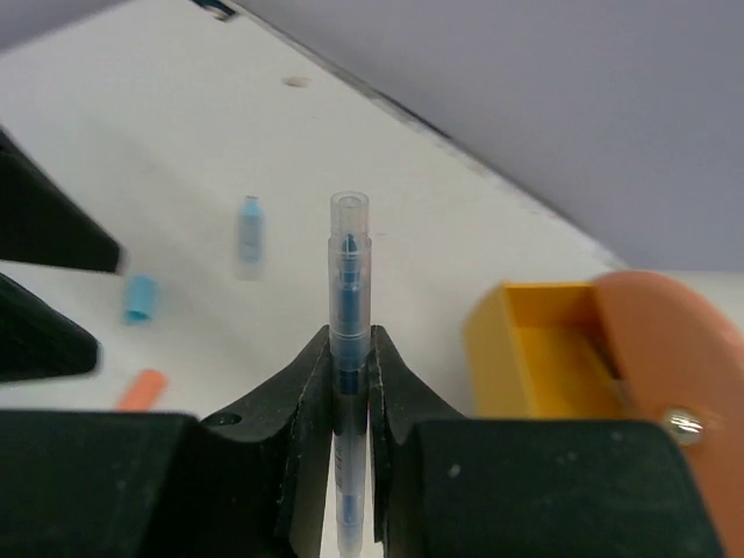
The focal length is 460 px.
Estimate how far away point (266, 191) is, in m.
0.525
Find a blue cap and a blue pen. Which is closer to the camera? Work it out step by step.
Blue cap: pixel (141, 297), depth ~ 42.1 cm
Blue pen: pixel (344, 320), depth ~ 11.2 cm
Depths: 11.2 < 42.1
Closer: blue pen
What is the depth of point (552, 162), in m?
0.572
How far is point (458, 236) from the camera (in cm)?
54.4
